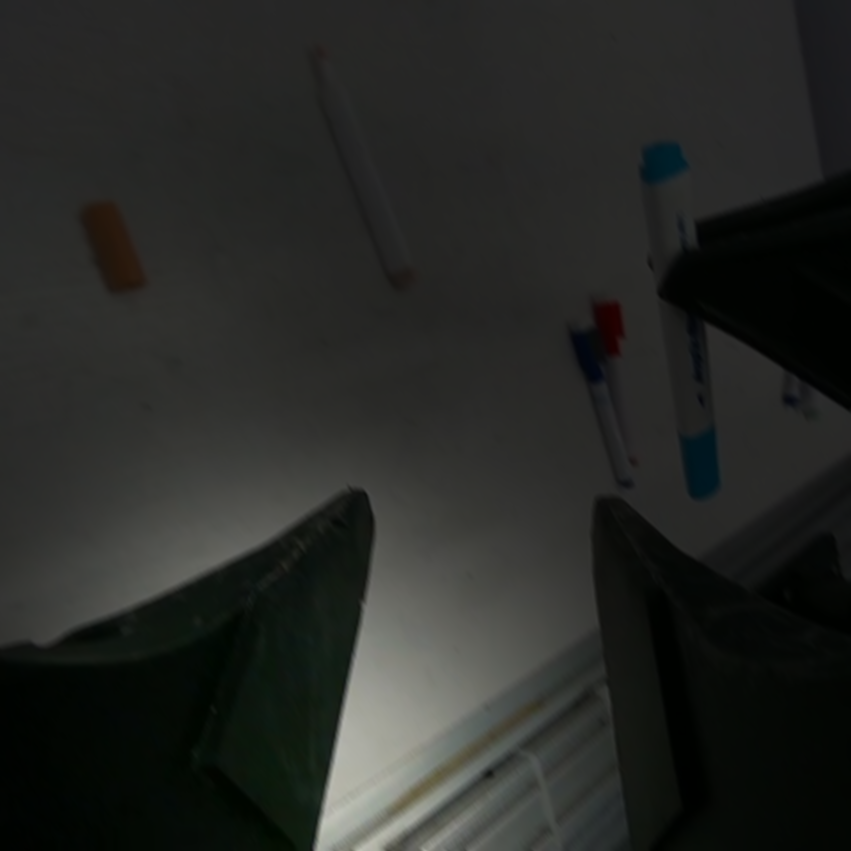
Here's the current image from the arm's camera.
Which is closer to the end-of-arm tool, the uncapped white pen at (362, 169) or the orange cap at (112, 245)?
Closer one's the orange cap.
